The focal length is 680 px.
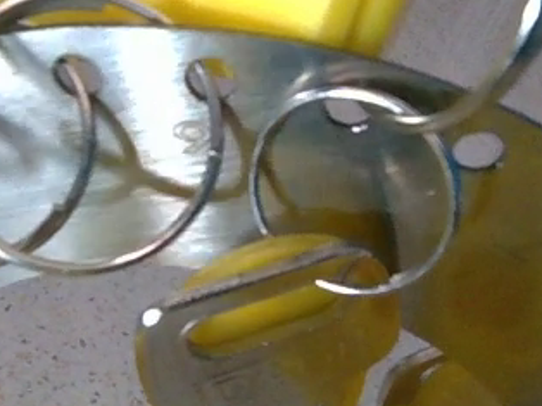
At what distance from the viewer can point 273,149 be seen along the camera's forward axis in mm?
62

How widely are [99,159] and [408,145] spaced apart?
0.101 ft

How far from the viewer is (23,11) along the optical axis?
6.2 cm

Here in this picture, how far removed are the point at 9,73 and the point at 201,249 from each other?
26 millimetres

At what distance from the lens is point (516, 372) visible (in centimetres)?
8.0

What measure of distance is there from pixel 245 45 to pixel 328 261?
24 mm

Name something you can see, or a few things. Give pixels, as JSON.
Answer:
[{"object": "small rings", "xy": [81, 135]}, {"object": "yellow-headed key", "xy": [264, 399]}]

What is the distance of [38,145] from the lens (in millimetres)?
70

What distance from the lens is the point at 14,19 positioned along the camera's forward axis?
0.063 meters

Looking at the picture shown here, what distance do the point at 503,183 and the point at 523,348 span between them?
0.023 meters

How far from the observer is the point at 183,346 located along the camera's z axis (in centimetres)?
6.9

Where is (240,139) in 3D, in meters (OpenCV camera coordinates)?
(-0.003, -0.006, 0.061)

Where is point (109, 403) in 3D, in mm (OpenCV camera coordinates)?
(-70, 86, 292)

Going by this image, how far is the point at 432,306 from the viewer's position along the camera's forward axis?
0.075 m

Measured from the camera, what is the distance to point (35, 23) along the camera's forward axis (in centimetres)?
6.5
